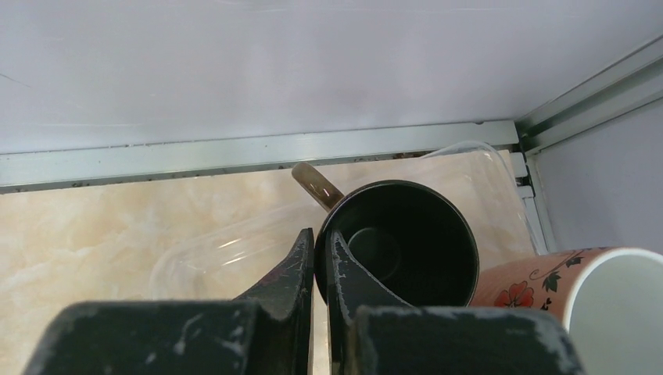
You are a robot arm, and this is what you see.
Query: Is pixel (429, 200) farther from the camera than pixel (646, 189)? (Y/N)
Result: N
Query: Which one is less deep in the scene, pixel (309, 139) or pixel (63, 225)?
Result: Pixel (63, 225)
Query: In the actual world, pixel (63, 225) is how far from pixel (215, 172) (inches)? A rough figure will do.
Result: 4 inches
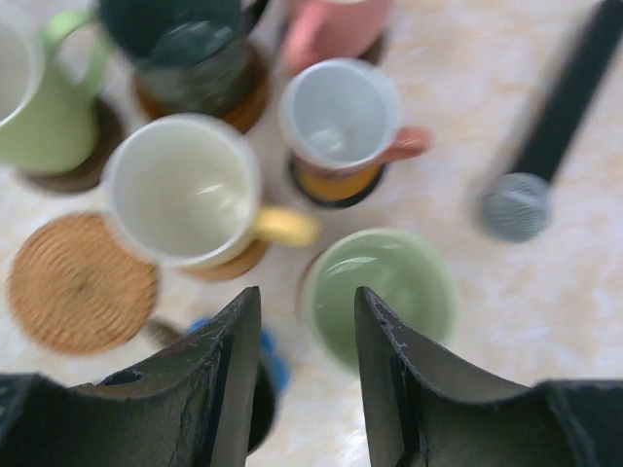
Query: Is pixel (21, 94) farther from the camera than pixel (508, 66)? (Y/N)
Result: N
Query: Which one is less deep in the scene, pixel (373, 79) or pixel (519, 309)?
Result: Pixel (373, 79)
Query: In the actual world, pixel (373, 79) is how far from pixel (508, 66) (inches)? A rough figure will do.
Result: 7 inches
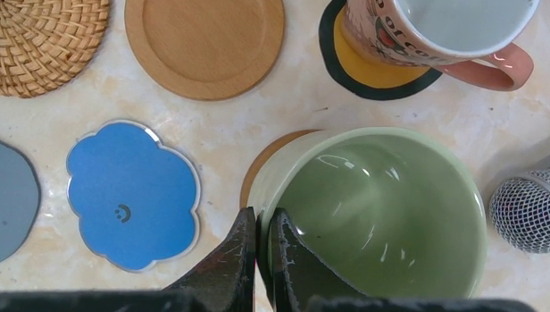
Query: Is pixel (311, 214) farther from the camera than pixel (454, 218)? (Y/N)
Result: Y
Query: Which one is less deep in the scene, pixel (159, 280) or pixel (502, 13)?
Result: Pixel (502, 13)
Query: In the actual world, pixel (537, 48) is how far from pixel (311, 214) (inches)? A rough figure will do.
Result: 8 inches
